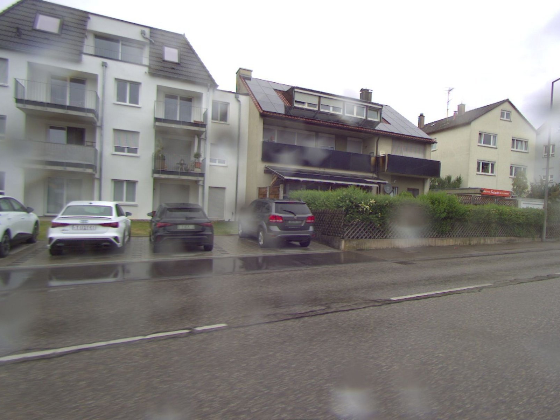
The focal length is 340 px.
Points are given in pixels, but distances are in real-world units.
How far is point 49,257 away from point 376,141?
21853mm

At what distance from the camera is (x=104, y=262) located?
9279 millimetres

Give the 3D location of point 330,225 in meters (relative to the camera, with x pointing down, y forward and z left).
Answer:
(0.58, 12.85, -1.91)

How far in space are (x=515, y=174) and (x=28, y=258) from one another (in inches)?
1309

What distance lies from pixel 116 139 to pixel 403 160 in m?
19.1

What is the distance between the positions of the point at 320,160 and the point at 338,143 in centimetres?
329

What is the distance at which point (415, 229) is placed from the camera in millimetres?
13602

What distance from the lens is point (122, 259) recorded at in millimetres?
9577

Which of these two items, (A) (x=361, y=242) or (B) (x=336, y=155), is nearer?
(A) (x=361, y=242)

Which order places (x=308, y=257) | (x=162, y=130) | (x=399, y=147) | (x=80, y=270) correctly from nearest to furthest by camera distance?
1. (x=80, y=270)
2. (x=308, y=257)
3. (x=162, y=130)
4. (x=399, y=147)

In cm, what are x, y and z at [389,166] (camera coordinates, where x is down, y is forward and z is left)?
(-304, 2449, -793)

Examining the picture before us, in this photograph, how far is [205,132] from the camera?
22.5m

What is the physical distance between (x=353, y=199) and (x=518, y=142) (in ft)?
106

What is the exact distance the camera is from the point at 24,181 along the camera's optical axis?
19697 millimetres

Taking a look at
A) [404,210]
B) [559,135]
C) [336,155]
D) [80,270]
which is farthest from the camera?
[559,135]

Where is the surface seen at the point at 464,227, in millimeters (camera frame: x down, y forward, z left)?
(768, 15033, -8361)

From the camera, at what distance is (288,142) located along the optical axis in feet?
74.2

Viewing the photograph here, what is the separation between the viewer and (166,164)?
2289 centimetres

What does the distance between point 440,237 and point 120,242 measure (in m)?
12.1

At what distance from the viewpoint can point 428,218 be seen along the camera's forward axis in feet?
45.6

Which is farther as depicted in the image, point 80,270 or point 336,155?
point 336,155

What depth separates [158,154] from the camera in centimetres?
2032

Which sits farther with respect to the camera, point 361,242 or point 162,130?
point 162,130
